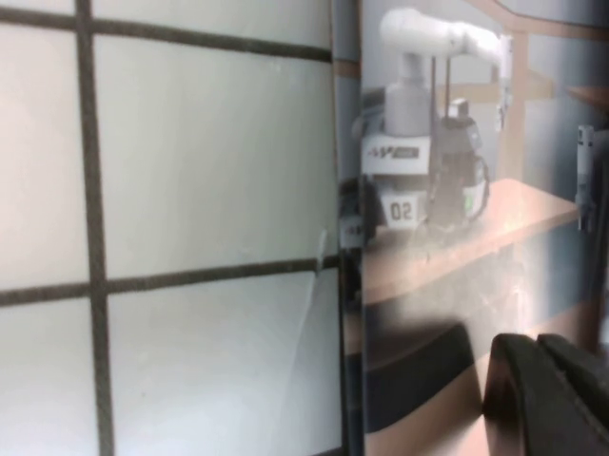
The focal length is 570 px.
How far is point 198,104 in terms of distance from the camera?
0.124 meters

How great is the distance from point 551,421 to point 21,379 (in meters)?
0.093

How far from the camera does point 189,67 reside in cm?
12.3

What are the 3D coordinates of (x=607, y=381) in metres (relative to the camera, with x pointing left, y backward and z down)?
(-0.048, -0.090, 0.023)

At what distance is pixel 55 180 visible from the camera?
0.363 ft

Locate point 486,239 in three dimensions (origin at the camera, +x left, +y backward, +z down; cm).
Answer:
(-4.3, -13.3, 0.1)

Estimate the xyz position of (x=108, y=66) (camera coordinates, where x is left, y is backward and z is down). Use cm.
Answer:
(3.8, -11.4, -3.4)

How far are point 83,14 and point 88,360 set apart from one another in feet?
0.223

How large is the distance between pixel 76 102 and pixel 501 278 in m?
0.102

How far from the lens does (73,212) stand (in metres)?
0.113

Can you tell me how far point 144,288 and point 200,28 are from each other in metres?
0.057

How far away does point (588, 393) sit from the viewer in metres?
0.088

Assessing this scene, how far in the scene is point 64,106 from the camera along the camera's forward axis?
4.37 inches

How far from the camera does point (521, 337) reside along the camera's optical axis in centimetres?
11.0

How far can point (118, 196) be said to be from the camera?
0.117 metres

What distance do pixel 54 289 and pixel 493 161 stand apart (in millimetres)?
97

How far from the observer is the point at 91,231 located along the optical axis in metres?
0.115

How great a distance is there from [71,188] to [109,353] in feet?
0.112
